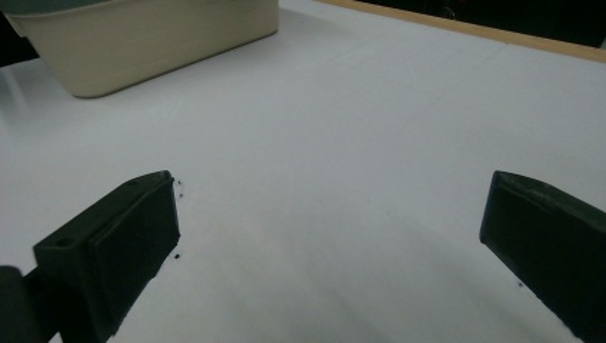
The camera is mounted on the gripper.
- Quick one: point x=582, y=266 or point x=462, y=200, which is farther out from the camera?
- point x=462, y=200
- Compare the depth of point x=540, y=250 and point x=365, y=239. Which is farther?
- point x=365, y=239
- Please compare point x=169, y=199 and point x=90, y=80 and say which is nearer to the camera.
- point x=169, y=199
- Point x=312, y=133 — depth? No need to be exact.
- approx. 23 cm
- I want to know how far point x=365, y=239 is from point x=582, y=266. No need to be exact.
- approx. 10 cm
